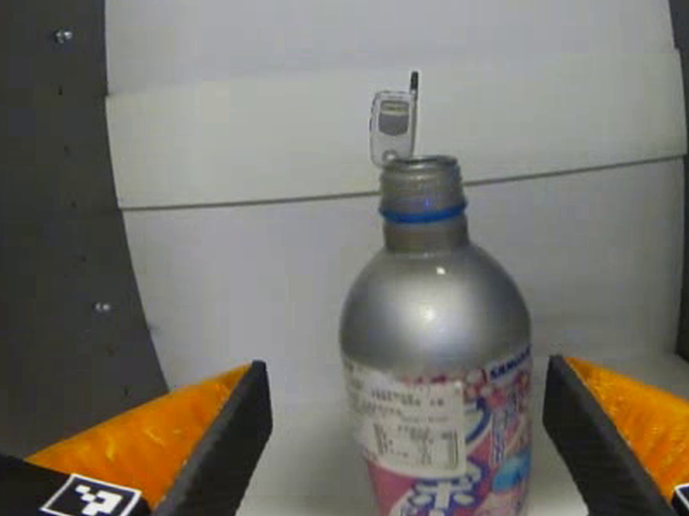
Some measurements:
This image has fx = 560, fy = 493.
Question: Judging by depth only, is the surface at (159,25) nearer to the viewer than the silver bottle at (439,399)?
Answer: No

Question: Camera distance of the surface at (510,511)?
Answer: 180 mm

Question: Say which is more distant from the camera: the surface at (240,385) or the surface at (290,344).
Answer: The surface at (290,344)

Question: distance camera the surface at (360,332)
Answer: 165 mm

Question: Let me know how far beyond the surface at (218,434) the surface at (282,218) sits along the viewing direction.
Answer: 175 mm

Question: In three-dimensional space, how far apart are the surface at (360,332) and the silver bottle at (439,399)?
Answer: 32 mm

